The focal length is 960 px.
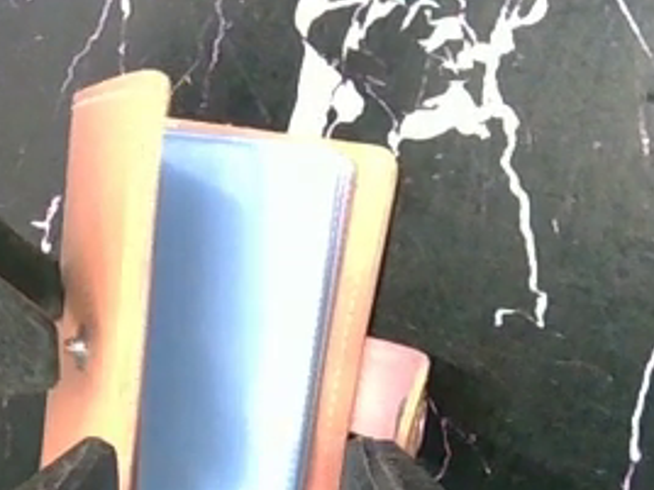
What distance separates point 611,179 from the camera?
0.188 m

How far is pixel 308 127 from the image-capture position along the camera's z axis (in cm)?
21.9

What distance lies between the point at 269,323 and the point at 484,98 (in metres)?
0.064

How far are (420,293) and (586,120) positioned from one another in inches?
1.88

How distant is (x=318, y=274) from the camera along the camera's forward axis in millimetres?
201

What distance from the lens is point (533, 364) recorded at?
0.194 m

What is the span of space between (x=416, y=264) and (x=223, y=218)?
0.043 m

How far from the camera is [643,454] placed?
0.602 ft

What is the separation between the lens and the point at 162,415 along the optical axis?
217 millimetres

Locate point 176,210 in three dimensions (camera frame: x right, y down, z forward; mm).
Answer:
(-34, -7, 215)

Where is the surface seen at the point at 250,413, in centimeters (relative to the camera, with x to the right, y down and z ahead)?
(-1.7, 3.7, 20.7)

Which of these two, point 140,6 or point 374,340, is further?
point 140,6

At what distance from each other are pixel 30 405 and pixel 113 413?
10.3 centimetres

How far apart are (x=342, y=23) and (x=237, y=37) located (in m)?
0.027

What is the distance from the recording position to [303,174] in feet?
0.663

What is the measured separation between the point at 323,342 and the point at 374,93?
0.055 metres

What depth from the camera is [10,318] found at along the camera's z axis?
0.157 m

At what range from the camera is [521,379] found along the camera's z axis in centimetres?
19.5

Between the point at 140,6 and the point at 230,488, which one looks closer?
the point at 230,488

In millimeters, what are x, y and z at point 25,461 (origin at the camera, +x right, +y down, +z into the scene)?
(-84, 60, 258)
